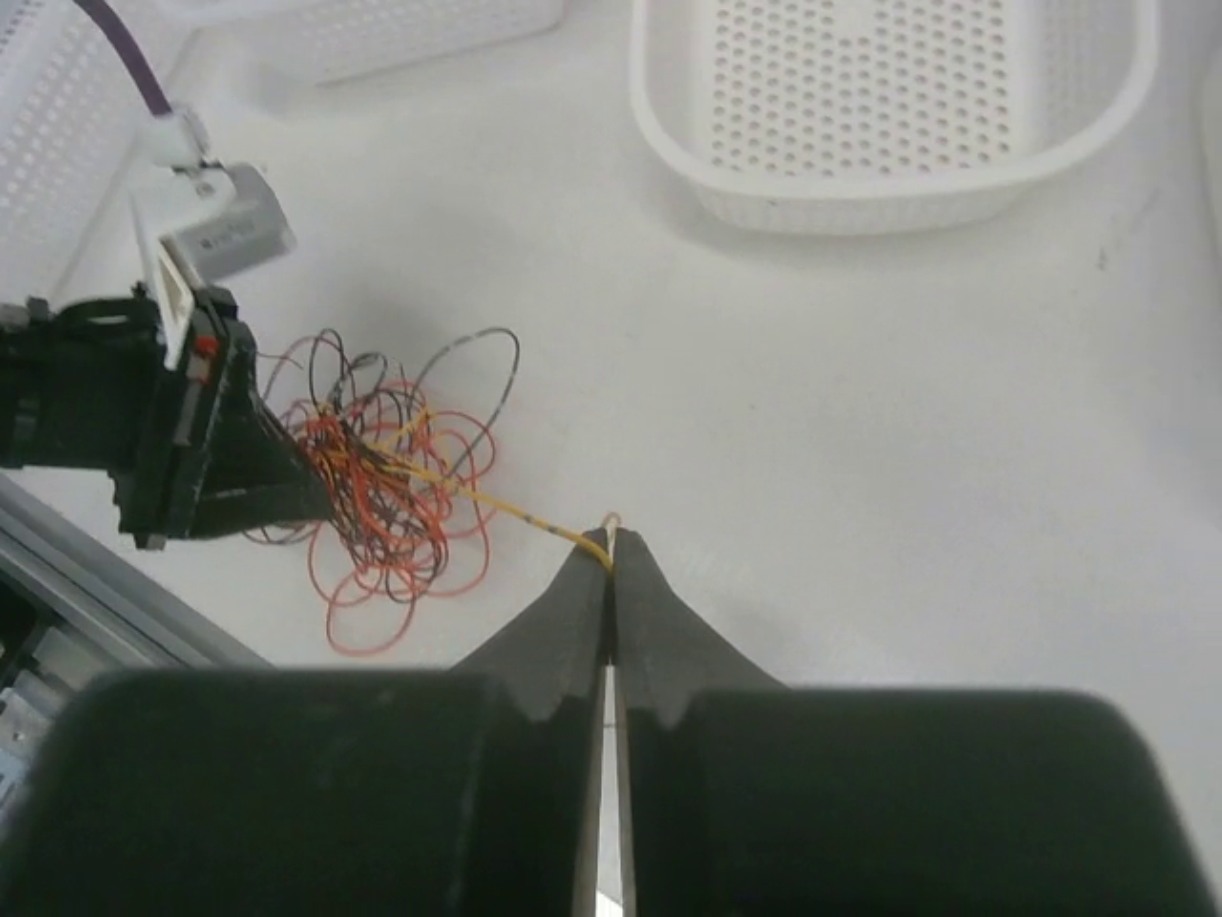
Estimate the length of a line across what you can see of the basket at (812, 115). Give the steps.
Actual size: about 22.5 cm
Edges: (636, 117), (1133, 117)
Apparent size = 1133 - 636 = 497 px
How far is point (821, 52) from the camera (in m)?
0.46
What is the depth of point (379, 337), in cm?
47.3
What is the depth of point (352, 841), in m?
0.03
